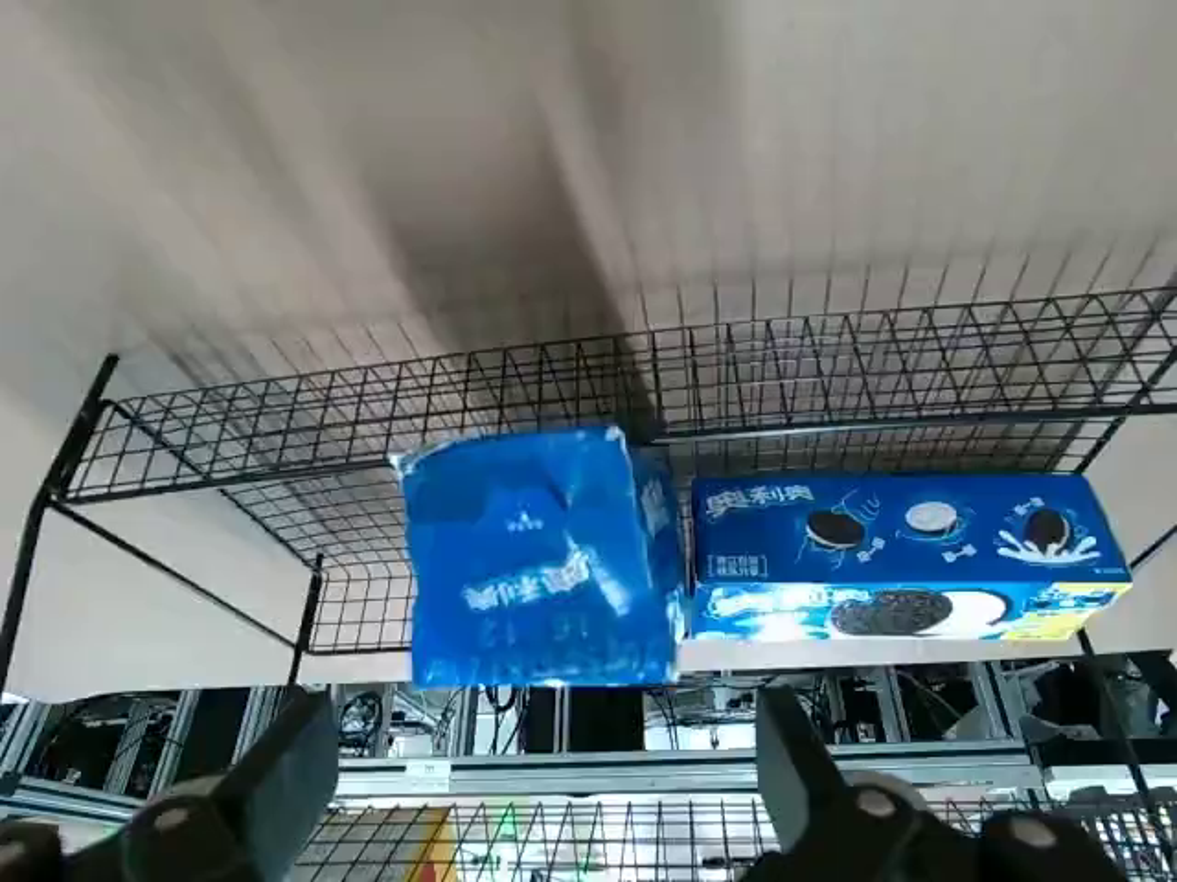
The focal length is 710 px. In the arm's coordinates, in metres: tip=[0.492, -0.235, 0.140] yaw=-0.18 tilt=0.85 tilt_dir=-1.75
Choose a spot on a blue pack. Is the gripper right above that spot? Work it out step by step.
Blue pack: at (545, 552)
Where the gripper would land: (562, 265)
Error right in the picture ≈ -0.004 m
Error up in the picture ≈ -0.026 m
Picture right, in the arm's axes = (cos(yaw), sin(yaw)) = (cos(-0.18), sin(-0.18)) = (0.984, -0.179)
Picture up, in the arm's axes = (-sin(yaw), cos(yaw)) = (0.179, 0.984)
Move = error right * picture right + error up * picture up = -0.004 * (0.984, -0.179) + (-0.026) * (0.179, 0.984) = (-0.009, -0.025) m
Goal = tip + move = (0.492, -0.235) + (-0.009, -0.025) = (0.483, -0.260) m
Distance to move = sqrt((-0.009)^2 + (-0.025)^2) = 0.027 m
Lined up (within 0.02 m)? 0.027 >= 0.02, so no
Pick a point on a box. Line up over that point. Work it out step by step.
Box: at (802, 555)
Where the gripper would land: (562, 265)
Error right in the picture ≈ 0.095 m
Error up in the picture ≈ -0.109 m
Picture right, in the arm's axes = (cos(yaw), sin(yaw)) = (cos(-0.18), sin(-0.18)) = (0.984, -0.179)
Picture up, in the arm's axes = (-sin(yaw), cos(yaw)) = (0.179, 0.984)
Move = error right * picture right + error up * picture up = 0.095 * (0.984, -0.179) + (-0.109) * (0.179, 0.984) = (0.074, -0.124) m
Goal = tip + move = (0.492, -0.235) + (0.074, -0.124) = (0.566, -0.359) m
Distance to move = sqrt(0.074^2 + (-0.124)^2) = 0.144 m
Lined up already (within 0.02 m)? 0.144 >= 0.02, so no
